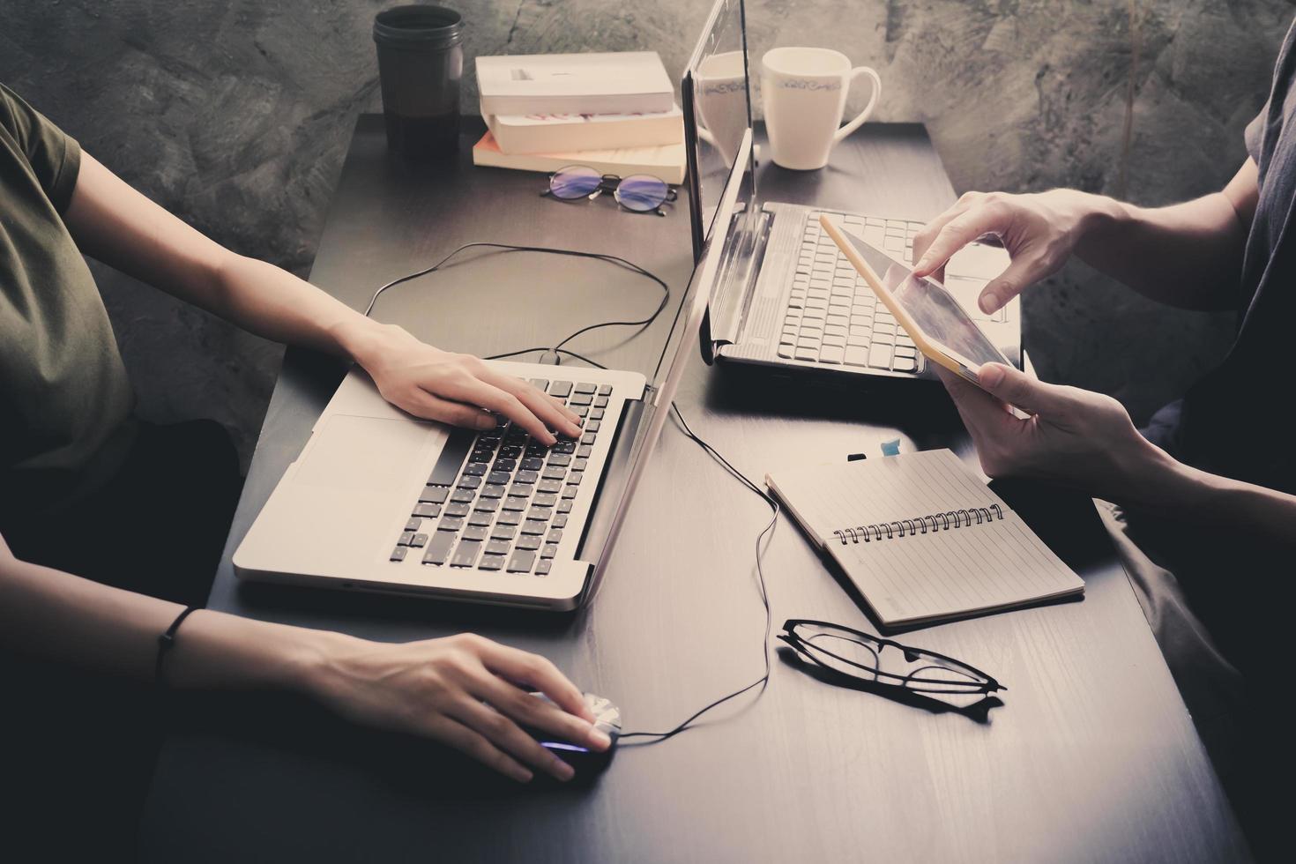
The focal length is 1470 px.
[request] How far is the laptop located at (474, 483) from me, looking through this camera?
[reply] 96.8 cm
[request] Which is more close to camera, the black-framed glasses located at (882, 659) or the point at (427, 424)?
[reply] The black-framed glasses located at (882, 659)
[request] Tell me which of the point at (84, 465) and the point at (639, 612) sits nearer to the lens.
[reply] The point at (639, 612)
[request] please estimate depth for the laptop keyboard located at (503, 493)
[reply] 96.1 cm
[request] Depth to the point at (275, 706), please.
[reply] 85.0 cm
[request] What is the distance between the camera and the spiral notebook?
[reply] 95.3 cm
